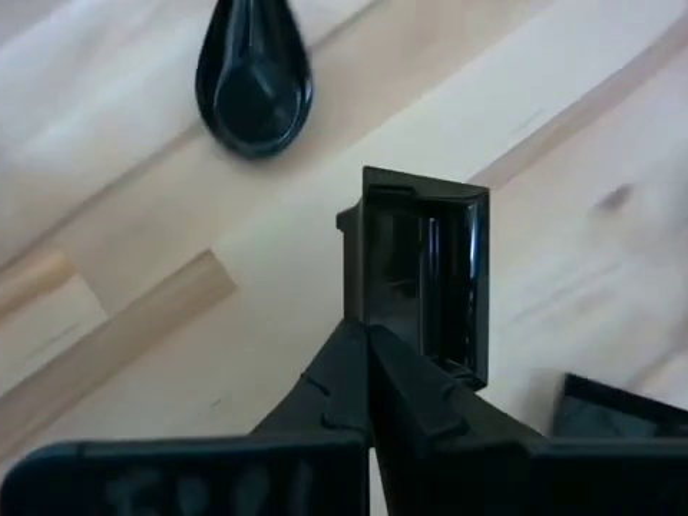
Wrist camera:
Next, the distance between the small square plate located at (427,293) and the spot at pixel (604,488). 4.1 in
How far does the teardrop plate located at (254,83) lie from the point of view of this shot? 7.8 in
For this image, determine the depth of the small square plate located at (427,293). 5.6 in
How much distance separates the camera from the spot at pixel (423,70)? 8.5 in
